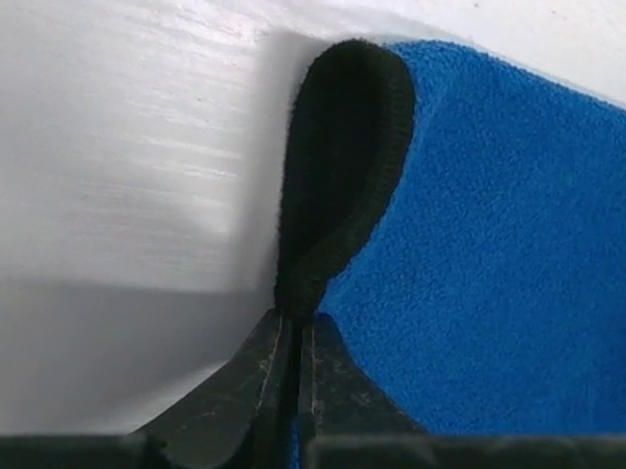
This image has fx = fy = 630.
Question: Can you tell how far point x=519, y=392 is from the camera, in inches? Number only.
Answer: 7.3

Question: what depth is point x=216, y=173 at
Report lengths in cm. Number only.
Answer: 13.0

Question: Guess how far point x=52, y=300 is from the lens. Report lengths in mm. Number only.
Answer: 120

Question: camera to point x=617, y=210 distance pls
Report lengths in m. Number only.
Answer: 0.186

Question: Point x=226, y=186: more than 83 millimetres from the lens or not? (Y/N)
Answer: Y

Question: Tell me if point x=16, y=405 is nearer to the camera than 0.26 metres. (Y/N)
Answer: Y

